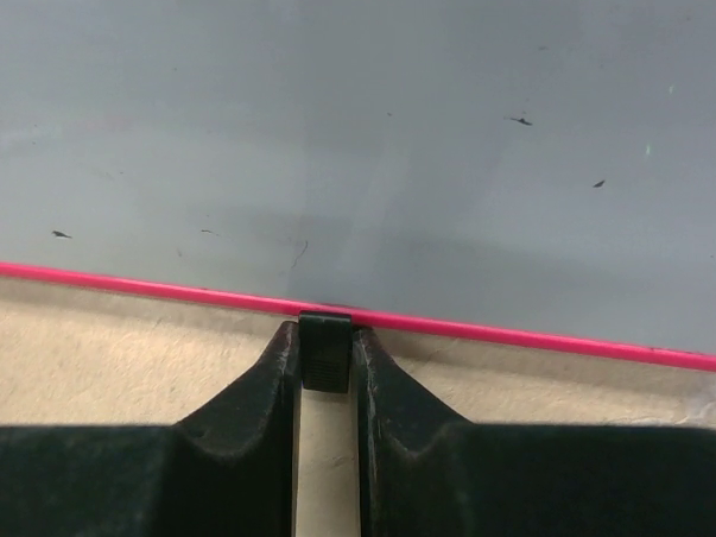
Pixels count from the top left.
how far is pixel (x=646, y=201) from pixel (x=714, y=385) in real life
Tell me briefly.

The estimated distance from pixel (x=646, y=201) to pixel (x=714, y=385) is 2.3 inches.

So is pixel (x=714, y=385) further from the camera than 2.4 inches, would you say? (yes/no)

Yes.

Pixel (x=562, y=304) — depth? Tell me briefly.

In camera coordinates, pixel (x=562, y=304) has a depth of 5.4 inches.

